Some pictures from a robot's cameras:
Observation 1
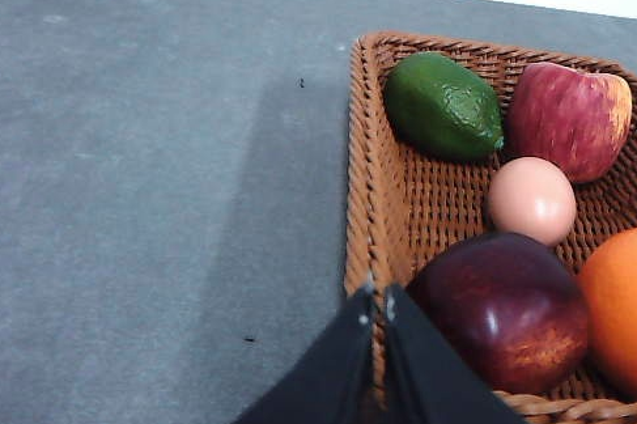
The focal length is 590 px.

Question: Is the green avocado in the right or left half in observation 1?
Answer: right

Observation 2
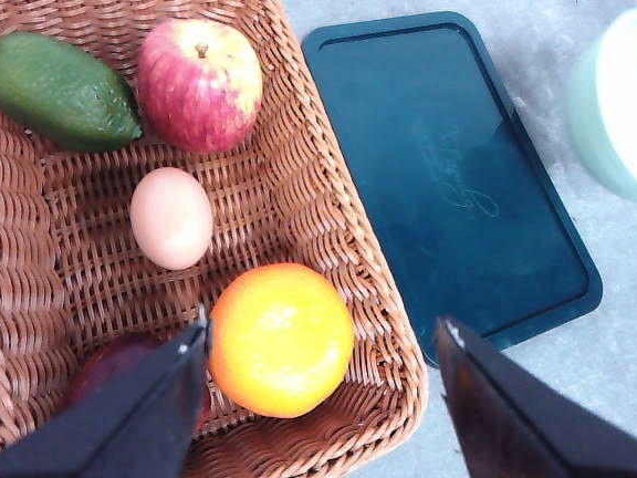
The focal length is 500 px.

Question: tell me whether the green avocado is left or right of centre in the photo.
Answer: left

